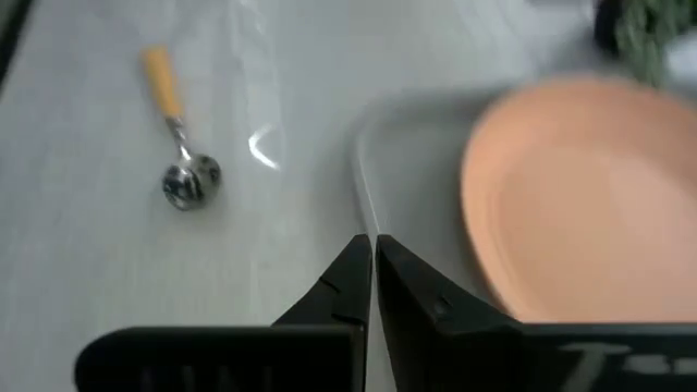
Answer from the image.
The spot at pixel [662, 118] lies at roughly 11.0 inches from the camera.
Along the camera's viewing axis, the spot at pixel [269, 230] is 9.9 inches out.
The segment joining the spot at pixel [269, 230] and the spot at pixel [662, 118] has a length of 12.6 inches.
